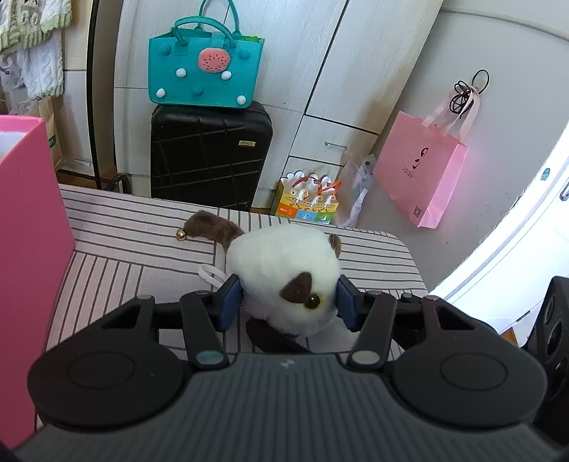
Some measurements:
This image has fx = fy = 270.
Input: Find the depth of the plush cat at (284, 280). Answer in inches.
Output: 5.4 inches.
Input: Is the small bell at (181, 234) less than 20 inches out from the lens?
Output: Yep.
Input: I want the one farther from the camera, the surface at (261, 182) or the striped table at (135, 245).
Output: The surface at (261, 182).
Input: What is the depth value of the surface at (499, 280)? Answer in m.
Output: 0.643 meters.
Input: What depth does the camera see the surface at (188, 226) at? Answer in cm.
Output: 21.3 centimeters.
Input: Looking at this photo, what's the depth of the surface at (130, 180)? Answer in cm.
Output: 98.3 centimeters.
